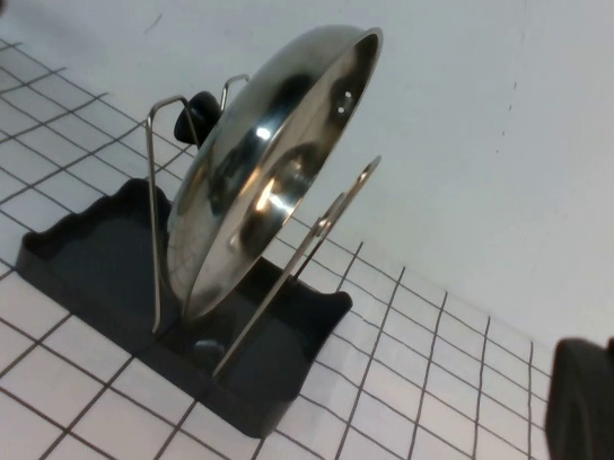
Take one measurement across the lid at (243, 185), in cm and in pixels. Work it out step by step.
True size: about 18.6 cm
Edge pixels: (174, 291), (347, 26)
Size in pixels = sqrt((347 - 174)^2 + (291 - 26)^2) = 316 px
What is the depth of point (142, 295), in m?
0.486
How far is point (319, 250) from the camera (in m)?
0.641
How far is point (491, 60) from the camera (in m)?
0.584
